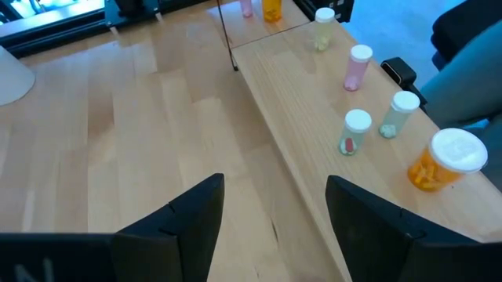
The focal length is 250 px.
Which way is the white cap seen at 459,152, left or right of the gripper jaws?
right
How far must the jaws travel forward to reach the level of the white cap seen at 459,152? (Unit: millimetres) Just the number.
117
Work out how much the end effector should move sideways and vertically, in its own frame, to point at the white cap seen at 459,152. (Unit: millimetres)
right: 178; down: 30
